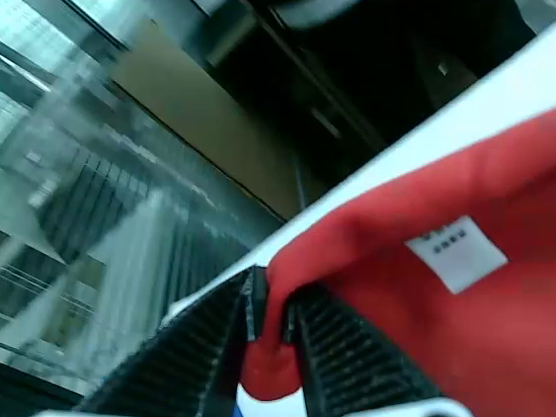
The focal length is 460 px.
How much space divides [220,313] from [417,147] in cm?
51.8

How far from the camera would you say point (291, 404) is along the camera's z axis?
49.9cm

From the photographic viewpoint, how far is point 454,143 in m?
0.537

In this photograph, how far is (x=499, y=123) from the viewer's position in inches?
19.73

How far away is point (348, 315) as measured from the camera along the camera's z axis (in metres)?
0.110

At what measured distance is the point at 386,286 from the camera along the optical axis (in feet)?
0.464

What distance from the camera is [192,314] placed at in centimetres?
11.0

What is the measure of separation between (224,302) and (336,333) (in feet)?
0.098

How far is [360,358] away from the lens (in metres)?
0.095

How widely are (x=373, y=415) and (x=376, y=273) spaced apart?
0.067m

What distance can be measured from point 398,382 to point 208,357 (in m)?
0.039

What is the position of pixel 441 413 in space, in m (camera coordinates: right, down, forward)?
(0.027, 0.034, 0.076)

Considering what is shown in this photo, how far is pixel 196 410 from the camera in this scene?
0.269 ft

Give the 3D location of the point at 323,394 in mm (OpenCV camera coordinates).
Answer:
(9, 35, 87)

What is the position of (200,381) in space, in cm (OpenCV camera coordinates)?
(-1.5, 3.3, 8.9)

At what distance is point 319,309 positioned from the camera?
115 mm
